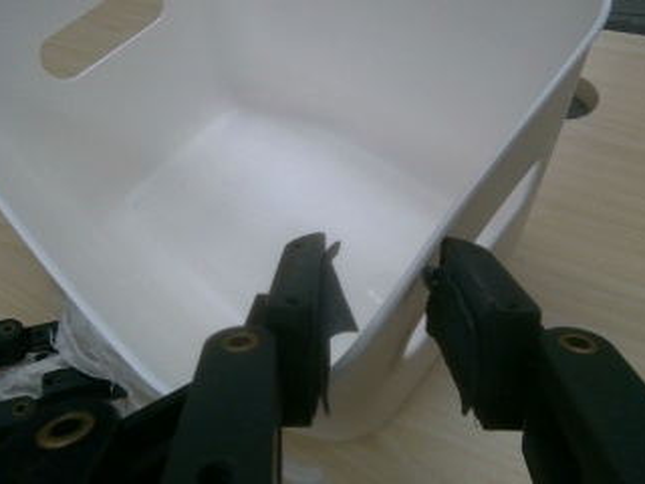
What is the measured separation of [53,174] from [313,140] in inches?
6.38

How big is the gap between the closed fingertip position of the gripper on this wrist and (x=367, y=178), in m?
0.18

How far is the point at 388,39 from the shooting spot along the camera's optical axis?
9.62 inches

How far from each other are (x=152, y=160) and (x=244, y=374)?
0.905 feet

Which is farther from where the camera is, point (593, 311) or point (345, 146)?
point (345, 146)

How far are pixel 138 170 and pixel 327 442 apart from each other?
8.38 inches

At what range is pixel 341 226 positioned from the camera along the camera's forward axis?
0.893ft

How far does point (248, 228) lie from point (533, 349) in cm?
23.1

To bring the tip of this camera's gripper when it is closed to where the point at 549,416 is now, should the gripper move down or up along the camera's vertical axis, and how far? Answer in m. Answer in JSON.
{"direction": "down", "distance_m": 0.019}

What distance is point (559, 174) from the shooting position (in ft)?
0.90

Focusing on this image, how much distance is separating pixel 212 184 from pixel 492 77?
0.19 metres

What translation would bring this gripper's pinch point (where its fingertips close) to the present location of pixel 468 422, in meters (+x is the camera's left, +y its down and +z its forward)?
(-0.058, 0.082, 0.099)

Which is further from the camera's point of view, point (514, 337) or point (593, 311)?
point (593, 311)

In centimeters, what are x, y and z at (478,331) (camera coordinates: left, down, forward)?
(-2.6, 1.5, 7.2)

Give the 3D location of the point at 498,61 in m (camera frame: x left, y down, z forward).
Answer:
(-0.087, -0.089, 0.211)

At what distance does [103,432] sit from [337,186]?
0.24 metres

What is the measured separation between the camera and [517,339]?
0.228ft

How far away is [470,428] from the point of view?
21.0 centimetres

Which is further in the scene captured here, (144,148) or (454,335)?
(144,148)

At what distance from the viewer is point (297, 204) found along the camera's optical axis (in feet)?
0.94

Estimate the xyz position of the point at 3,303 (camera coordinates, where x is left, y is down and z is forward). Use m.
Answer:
(0.210, 0.040, 0.296)

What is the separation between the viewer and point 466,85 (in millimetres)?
230

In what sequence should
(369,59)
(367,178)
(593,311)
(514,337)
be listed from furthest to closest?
(367,178) → (369,59) → (593,311) → (514,337)

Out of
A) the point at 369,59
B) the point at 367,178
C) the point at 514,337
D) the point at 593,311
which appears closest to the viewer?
the point at 514,337

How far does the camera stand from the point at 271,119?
320 millimetres

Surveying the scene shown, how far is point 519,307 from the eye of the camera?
0.227 ft

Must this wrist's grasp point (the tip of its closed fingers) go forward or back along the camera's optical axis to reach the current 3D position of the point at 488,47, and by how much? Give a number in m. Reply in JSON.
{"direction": "forward", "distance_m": 0.099}
